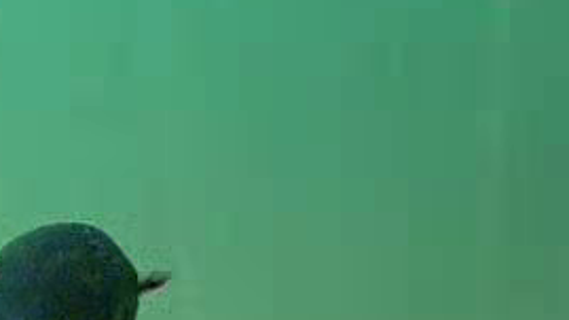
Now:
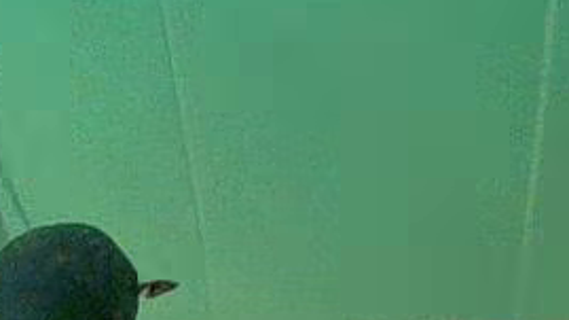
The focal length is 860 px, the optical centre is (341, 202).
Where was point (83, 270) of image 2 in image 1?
on the gripper
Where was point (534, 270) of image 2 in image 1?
out of view
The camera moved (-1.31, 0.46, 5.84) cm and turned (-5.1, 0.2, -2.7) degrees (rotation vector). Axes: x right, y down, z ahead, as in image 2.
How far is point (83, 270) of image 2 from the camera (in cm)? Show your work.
In image 1: it moves with the camera, so can't triangulate
Depth by eye ≈ 8.8 cm
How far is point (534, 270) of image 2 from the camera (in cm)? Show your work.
In image 1: out of view, so can't triangulate
Depth by eye ≈ 31.4 cm
